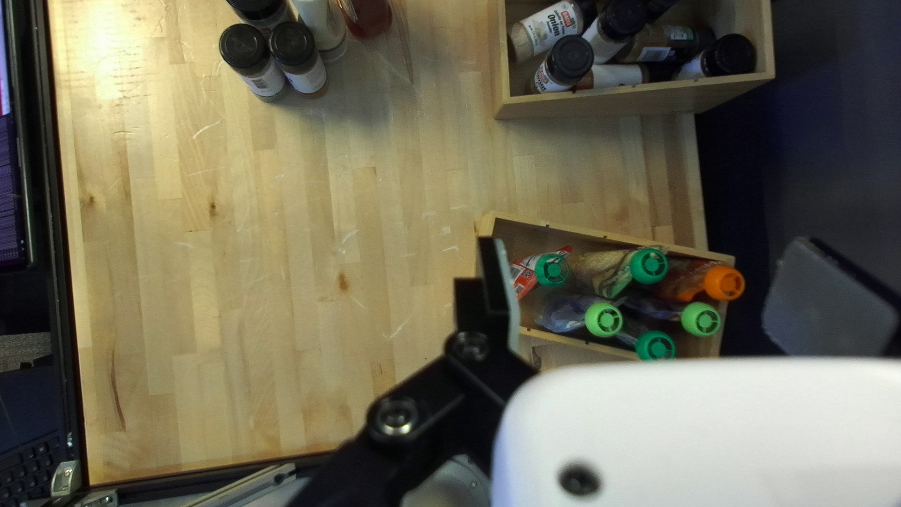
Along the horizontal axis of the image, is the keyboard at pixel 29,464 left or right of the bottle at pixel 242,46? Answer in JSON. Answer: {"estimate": "left"}
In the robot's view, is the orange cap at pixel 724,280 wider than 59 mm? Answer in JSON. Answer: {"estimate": false}
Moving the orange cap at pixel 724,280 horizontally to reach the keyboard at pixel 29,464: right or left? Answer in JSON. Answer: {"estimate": "left"}
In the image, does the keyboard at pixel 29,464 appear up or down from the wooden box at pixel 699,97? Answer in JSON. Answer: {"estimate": "down"}
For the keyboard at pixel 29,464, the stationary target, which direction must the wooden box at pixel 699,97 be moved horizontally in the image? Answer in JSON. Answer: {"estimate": "left"}
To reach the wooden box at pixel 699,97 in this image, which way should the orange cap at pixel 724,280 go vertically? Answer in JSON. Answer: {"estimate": "up"}
